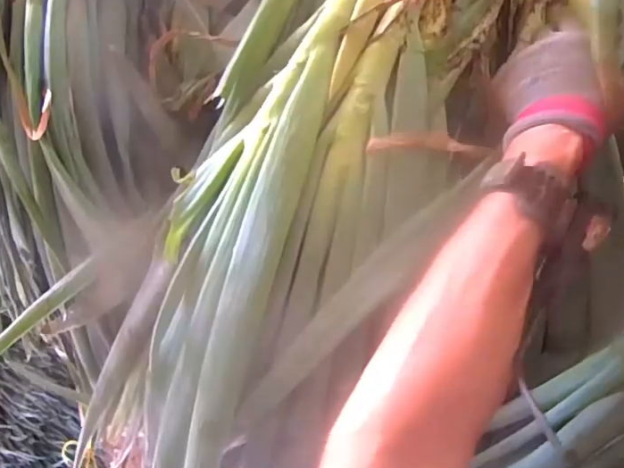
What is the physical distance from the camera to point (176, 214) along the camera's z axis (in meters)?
0.409

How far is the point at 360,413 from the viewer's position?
278 millimetres

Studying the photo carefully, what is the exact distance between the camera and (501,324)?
0.285 metres

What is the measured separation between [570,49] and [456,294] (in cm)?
18.9

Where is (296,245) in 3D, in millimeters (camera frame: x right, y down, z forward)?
(-11, 8, 388)

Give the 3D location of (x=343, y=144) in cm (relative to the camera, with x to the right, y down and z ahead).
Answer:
(2.1, -6.1, 37.2)

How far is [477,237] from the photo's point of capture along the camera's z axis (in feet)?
0.989

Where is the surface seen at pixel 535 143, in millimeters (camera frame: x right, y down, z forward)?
(136, -55, 310)

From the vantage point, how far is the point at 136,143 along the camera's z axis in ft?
1.585

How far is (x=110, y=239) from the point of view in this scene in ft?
1.630

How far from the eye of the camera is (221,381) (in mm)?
391

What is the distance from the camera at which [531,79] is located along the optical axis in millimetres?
337

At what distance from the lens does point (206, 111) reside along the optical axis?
476 mm
